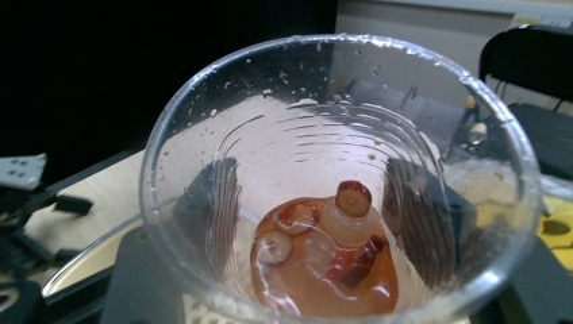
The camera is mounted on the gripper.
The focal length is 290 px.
Question: Give me the depth of the spot at pixel (475, 34).
A: 0.60 m
B: 2.58 m
C: 1.25 m
D: 0.29 m
Answer: C

Question: Give me the depth of the spot at pixel (31, 197).
A: 0.08 m
B: 0.17 m
C: 0.68 m
D: 0.34 m
Answer: D

Question: Give me the depth of the spot at pixel (68, 208).
A: 0.13 m
B: 0.40 m
C: 0.23 m
D: 0.07 m
Answer: B

